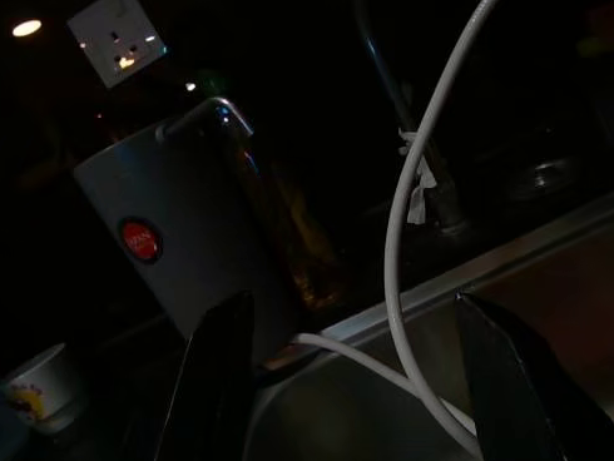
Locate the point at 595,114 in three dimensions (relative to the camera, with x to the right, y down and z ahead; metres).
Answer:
(0.294, -0.118, 0.509)

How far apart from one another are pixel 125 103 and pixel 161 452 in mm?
565

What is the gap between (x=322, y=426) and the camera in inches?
18.72

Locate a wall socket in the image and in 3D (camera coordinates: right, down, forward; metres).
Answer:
(115,35), at (-0.206, -0.210, 0.545)

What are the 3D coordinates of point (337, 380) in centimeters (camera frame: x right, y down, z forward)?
(2.9, 14.4, 48.6)

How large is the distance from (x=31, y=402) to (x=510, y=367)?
0.62 m

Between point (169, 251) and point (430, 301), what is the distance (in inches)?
9.68

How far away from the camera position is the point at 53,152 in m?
0.59

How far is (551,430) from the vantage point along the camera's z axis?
67 millimetres

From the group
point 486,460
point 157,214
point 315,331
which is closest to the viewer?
point 486,460

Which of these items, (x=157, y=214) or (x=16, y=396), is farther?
(x=16, y=396)

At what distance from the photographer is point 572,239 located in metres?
0.45

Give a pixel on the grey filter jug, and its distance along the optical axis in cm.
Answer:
(202,231), 45.6 cm

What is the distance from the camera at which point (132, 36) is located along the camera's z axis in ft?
1.79

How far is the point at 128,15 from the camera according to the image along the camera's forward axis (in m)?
0.54

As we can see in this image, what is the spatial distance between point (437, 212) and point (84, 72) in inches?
16.27

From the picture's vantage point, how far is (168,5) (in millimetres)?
537

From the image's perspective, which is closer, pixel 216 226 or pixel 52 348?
pixel 216 226

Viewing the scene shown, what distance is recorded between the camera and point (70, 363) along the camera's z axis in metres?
0.60
